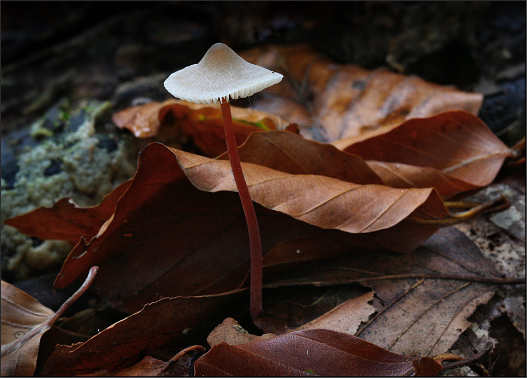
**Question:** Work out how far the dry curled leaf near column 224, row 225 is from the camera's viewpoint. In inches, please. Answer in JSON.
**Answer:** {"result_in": 4.5}

